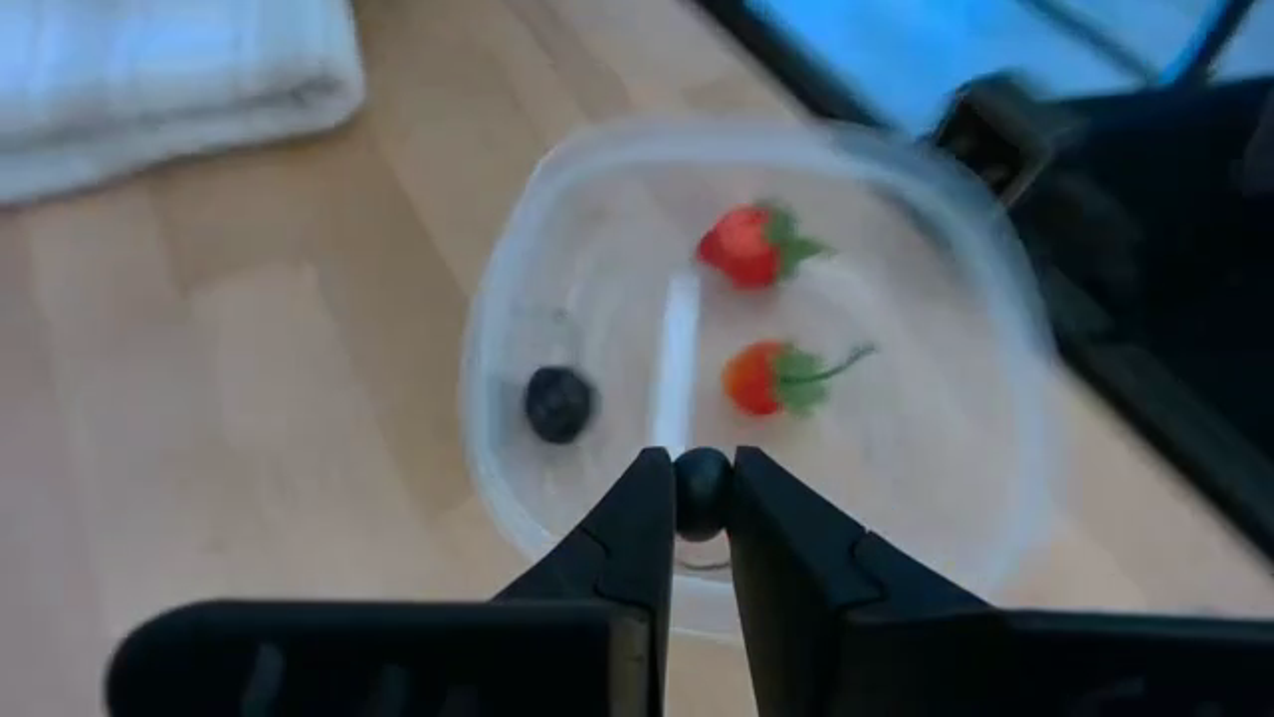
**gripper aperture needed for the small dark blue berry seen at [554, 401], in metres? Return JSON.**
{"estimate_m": 0.022}

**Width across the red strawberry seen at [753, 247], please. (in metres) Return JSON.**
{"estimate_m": 0.034}

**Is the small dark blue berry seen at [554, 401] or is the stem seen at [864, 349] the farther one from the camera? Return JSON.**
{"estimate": "stem"}

